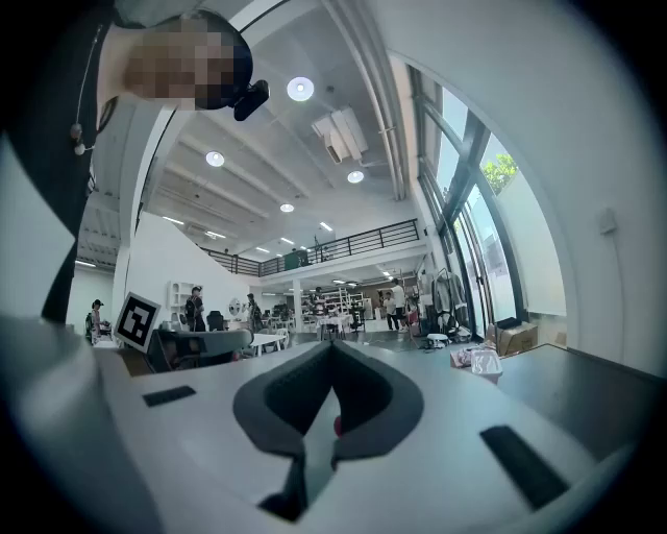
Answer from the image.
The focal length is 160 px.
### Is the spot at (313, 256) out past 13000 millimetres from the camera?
No

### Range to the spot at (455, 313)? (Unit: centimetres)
Depth: 248.2 centimetres.

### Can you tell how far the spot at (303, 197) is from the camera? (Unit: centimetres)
Roughly 639.0 centimetres.

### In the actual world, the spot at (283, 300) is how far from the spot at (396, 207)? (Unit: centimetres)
Around 586.2 centimetres, point to point.

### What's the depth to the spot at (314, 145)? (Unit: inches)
The depth is 158.1 inches.

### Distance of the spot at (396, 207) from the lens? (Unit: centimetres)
Its depth is about 553.9 centimetres.

